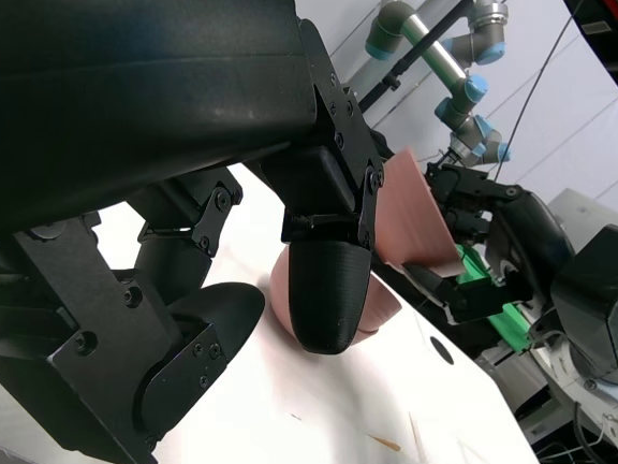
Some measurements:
quick check: pixel (302, 4) or pixel (121, 248) closer to cam?
=> pixel (121, 248)
please estimate depth for pixel (348, 375)
=> 41.2cm
Estimate the camera's range to pixel (400, 338).
=> 61.1cm
What distance is pixel (501, 429) from the camera at?
=> 64.9cm
How far away from the viewer does pixel (444, 189) sit?
=> 32.7cm
What distance separates pixel (339, 41) from the camera?
=> 220.4cm
Checking: how far is pixel (501, 429) from pixel (348, 375)?
=> 39.3cm
